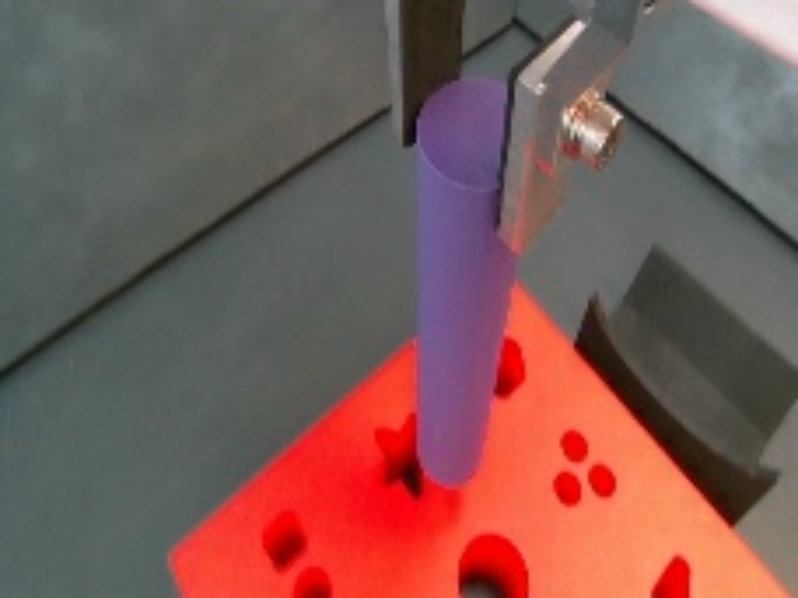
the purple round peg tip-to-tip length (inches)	6.3
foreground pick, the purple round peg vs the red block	purple round peg
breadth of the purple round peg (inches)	1.3
